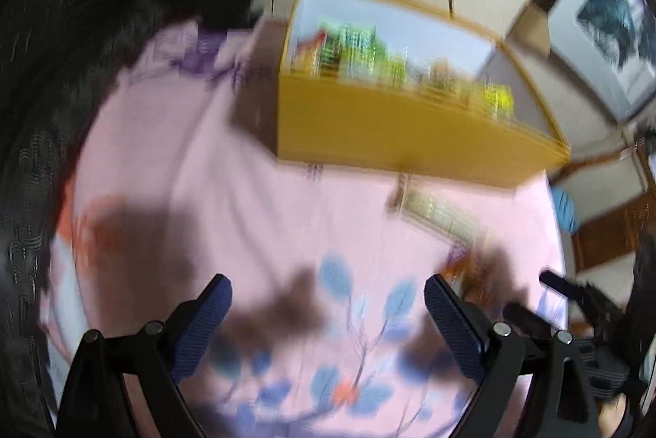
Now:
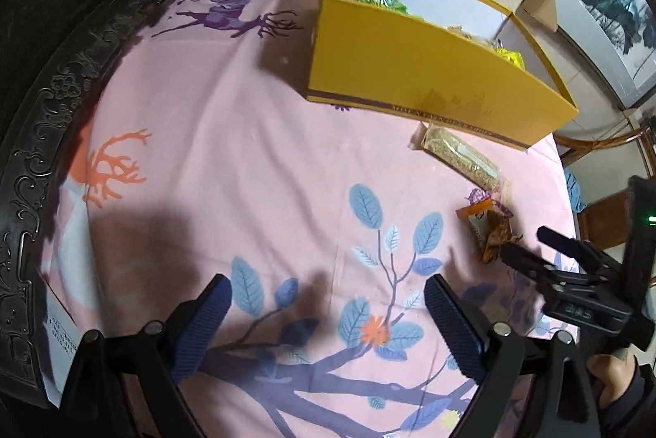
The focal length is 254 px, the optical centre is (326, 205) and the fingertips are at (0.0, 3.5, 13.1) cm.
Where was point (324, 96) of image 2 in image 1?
[296, 155]
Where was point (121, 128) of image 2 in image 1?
[102, 191]
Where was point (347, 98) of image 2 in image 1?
[321, 157]
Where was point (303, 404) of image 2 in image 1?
out of view
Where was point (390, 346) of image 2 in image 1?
[360, 403]
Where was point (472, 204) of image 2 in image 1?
[448, 268]
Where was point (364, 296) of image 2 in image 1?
[335, 362]
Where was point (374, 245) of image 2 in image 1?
[344, 315]
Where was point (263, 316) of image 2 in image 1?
[241, 380]
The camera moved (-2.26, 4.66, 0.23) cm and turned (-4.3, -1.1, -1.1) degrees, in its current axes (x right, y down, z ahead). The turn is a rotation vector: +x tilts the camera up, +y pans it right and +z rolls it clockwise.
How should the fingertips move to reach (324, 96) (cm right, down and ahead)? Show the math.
Same point in image 1: (296, 155)
Lens distortion: too large to triangulate
Depth by eye ≈ 23.8 cm
Right of the camera ≈ -0.2 cm
Down from the camera ≈ -10.9 cm
From the fingertips = (right, down, depth) − fingertips = (-0.2, -10.9, 23.8) − (0.0, 3.5, 13.1) = (-0.2, -14.4, 10.7) cm
Would closing now pinch that exact spot? no
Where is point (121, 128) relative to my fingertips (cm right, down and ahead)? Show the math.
Same point in image 1: (102, 191)
Lens distortion: too large to triangulate
Depth by eye ≈ 19.6 cm
Right of the camera ≈ -21.9 cm
Down from the camera ≈ -8.2 cm
From the fingertips = (right, down, depth) − fingertips = (-21.9, -8.2, 19.6) − (0.0, 3.5, 13.1) = (-21.9, -11.7, 6.5) cm
Would closing now pinch that exact spot? no
